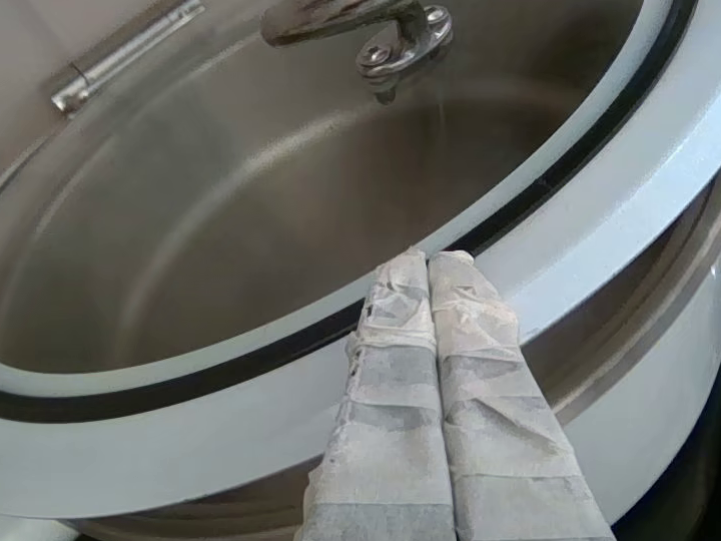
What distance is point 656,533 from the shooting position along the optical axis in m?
0.241

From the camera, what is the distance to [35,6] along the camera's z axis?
0.388 m

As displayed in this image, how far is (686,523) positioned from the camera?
0.240 metres

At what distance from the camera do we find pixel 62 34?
408mm

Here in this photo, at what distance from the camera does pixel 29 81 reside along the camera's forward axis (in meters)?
0.408

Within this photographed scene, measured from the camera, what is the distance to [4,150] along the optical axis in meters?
0.419

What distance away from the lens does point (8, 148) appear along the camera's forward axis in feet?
1.379

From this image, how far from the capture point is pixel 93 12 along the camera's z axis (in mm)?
413
